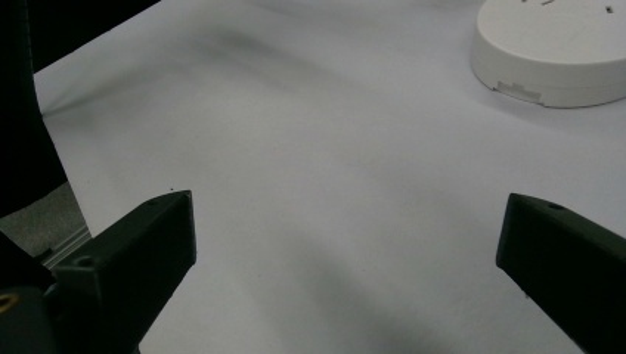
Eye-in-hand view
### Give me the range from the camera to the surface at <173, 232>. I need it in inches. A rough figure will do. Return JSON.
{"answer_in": 3}

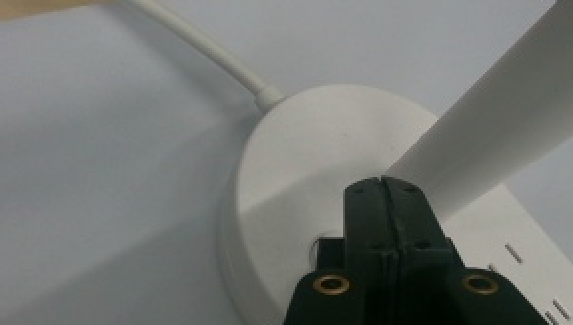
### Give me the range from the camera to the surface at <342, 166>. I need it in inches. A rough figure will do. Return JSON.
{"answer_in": 5}

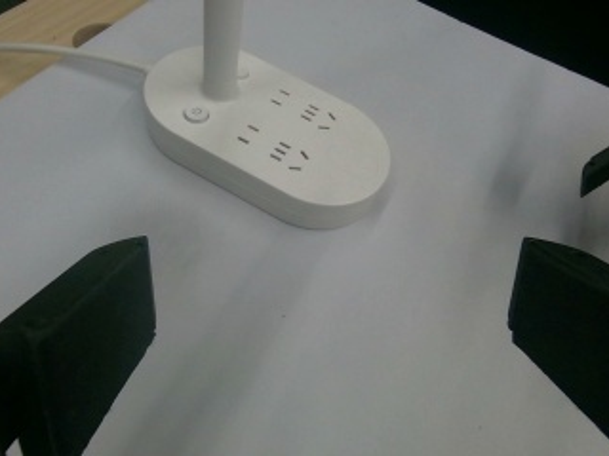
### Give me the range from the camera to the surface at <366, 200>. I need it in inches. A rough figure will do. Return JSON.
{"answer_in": 10}

